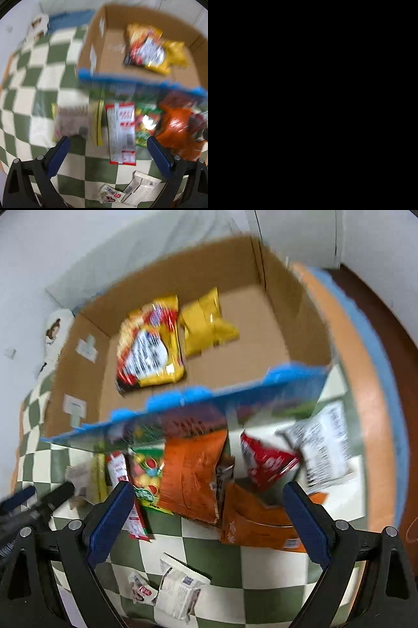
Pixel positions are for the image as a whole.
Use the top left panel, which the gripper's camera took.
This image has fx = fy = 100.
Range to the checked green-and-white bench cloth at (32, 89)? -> Approximately 0.214 m.
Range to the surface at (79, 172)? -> Approximately 0.178 m.
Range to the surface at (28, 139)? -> Approximately 0.185 m.
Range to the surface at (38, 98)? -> Approximately 0.209 m.
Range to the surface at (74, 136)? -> Approximately 0.194 m.
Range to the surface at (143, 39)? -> Approximately 0.194 m.
